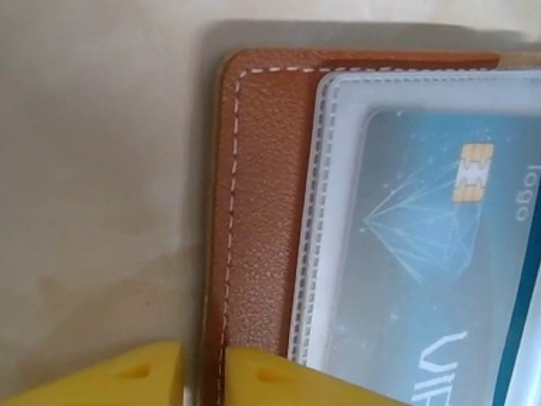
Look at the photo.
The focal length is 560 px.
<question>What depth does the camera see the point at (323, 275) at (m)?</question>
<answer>0.096 m</answer>
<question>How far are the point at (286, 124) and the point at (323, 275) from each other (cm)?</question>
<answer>2.7 cm</answer>
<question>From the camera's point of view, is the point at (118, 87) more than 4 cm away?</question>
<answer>Yes</answer>
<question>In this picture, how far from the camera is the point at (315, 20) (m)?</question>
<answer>0.090 m</answer>
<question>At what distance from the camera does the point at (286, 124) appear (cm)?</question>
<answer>8.6 cm</answer>
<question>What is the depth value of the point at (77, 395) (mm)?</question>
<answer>71 mm</answer>
